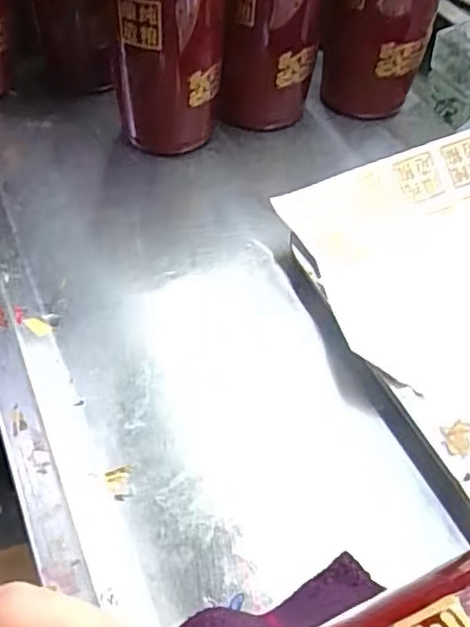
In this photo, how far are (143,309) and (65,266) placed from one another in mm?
67

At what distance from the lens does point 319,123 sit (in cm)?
59.8

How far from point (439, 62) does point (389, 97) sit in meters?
0.051

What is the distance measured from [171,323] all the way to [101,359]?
1.96 inches

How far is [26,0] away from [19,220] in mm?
227

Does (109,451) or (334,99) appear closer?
(109,451)

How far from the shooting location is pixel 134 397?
384 mm

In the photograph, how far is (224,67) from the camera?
53.9cm

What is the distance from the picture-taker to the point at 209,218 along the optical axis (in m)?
0.490

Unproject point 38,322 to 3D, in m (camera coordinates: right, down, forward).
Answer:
(-0.125, 0.006, 0.421)

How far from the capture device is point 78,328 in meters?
0.421

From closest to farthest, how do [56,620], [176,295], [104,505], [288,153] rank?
[56,620] < [104,505] < [176,295] < [288,153]

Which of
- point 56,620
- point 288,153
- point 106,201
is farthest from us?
point 288,153

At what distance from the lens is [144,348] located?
0.408m

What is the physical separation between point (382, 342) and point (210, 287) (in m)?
0.119

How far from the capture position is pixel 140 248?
0.470 meters

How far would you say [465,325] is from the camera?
421 mm

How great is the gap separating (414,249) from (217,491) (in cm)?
20.8

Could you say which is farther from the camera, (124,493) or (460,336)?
(460,336)

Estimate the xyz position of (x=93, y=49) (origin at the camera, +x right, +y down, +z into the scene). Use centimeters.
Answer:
(-13.2, -24.4, 62.5)

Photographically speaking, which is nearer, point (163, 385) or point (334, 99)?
point (163, 385)

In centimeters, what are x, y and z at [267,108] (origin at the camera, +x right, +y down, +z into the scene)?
(2.6, -17.1, 56.9)

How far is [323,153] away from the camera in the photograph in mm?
555
